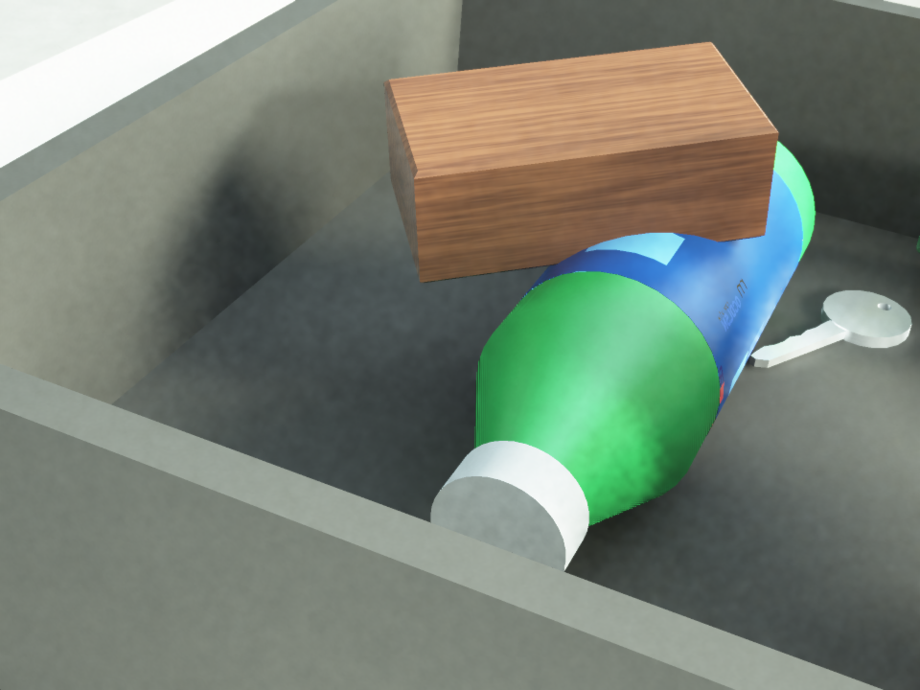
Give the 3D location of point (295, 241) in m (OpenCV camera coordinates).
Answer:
(-0.050, -0.032, 0.417)

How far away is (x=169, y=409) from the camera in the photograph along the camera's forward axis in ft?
1.14

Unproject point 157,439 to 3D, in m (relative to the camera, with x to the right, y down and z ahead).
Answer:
(-0.050, 0.016, 0.225)

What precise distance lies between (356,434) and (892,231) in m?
0.21

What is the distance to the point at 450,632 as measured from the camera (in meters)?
0.21

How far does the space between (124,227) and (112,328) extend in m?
0.03

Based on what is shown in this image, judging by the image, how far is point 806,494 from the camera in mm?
338

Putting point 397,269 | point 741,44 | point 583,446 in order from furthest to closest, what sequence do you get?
point 741,44 > point 397,269 > point 583,446

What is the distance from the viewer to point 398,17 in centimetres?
43.7

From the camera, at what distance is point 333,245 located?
42.2 centimetres

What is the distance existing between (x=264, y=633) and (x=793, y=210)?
0.21 m

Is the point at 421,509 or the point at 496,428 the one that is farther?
the point at 421,509

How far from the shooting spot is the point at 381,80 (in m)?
0.44

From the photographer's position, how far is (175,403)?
0.35 meters

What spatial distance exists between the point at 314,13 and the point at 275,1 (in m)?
0.23

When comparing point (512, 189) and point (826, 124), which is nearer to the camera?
point (512, 189)

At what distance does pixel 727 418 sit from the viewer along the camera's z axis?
0.36 meters
